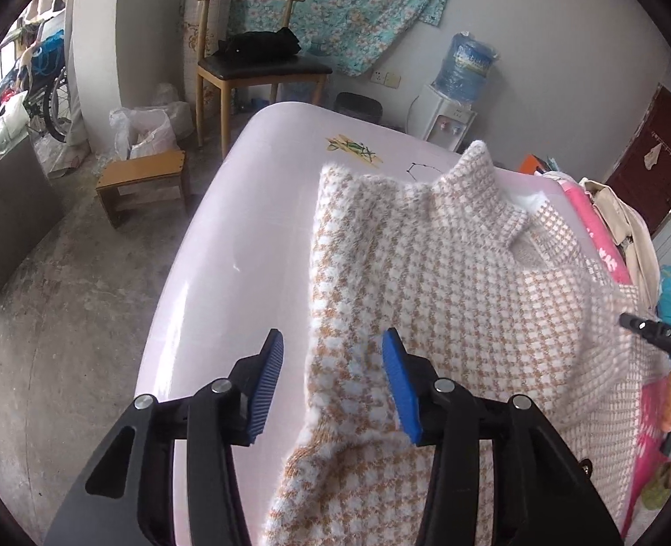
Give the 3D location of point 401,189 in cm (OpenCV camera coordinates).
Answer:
(6.1, -7.6, 23.4)

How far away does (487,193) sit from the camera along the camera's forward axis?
10.35 inches

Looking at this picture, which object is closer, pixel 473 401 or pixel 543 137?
pixel 473 401

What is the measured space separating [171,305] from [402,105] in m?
1.656

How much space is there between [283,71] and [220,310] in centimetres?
82.3

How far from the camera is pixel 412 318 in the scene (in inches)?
6.46

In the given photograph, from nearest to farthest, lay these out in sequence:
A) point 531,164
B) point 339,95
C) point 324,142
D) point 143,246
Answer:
point 324,142, point 143,246, point 531,164, point 339,95

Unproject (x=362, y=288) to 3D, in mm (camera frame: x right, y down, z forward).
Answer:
(16, 9, 159)

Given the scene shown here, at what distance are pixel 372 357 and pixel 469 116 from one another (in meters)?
1.546

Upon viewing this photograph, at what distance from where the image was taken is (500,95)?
47.44 inches

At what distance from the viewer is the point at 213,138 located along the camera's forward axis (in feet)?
3.325

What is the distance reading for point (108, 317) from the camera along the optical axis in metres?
0.531

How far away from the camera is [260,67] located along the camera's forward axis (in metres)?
0.623

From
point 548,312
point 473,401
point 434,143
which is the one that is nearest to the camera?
point 473,401

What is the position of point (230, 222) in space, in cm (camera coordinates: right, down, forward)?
(-7.9, -3.8, 19.2)

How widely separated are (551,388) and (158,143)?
117.9cm

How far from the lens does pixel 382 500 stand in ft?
0.344

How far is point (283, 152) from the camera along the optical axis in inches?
10.04

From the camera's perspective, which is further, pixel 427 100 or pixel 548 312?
pixel 427 100

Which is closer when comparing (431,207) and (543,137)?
(431,207)

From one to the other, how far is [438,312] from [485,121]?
6.029 feet

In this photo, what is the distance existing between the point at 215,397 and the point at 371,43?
5.162ft

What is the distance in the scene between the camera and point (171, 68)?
84.5 centimetres
